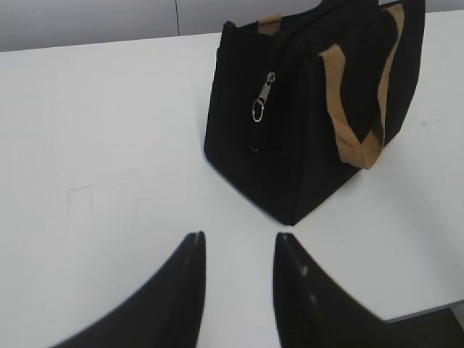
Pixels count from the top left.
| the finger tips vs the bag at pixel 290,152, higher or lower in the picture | lower |
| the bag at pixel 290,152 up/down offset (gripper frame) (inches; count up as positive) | -1.2 |
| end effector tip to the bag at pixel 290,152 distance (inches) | 8.4 |
